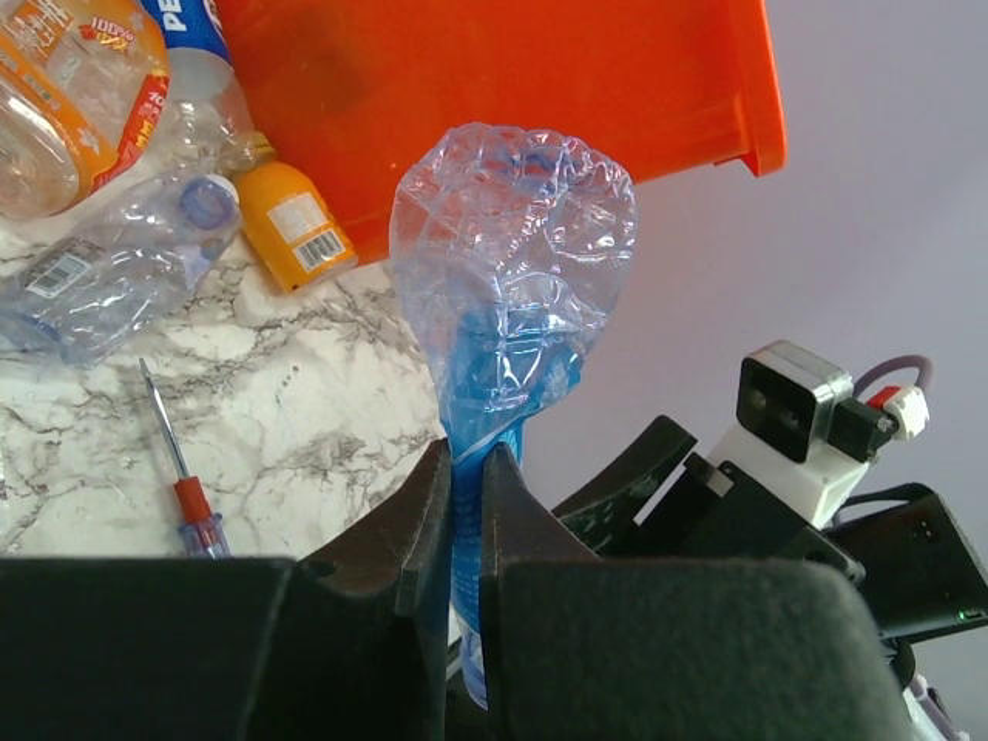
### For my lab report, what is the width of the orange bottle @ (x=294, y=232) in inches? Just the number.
2.4

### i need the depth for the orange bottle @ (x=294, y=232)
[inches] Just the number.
17.0

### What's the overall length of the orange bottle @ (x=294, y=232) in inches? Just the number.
4.0

